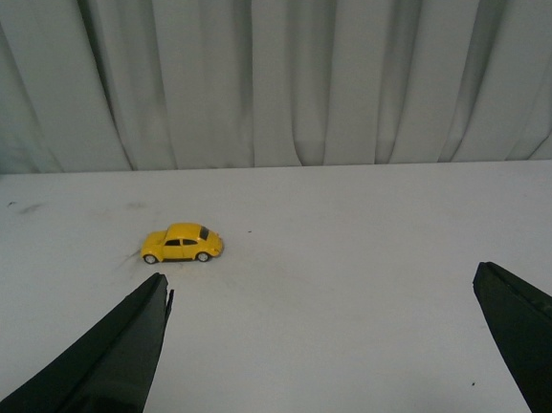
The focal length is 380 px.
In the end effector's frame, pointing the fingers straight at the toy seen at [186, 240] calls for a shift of 4.5 inches left and 8.3 inches down.
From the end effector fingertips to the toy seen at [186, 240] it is 14.7 inches.
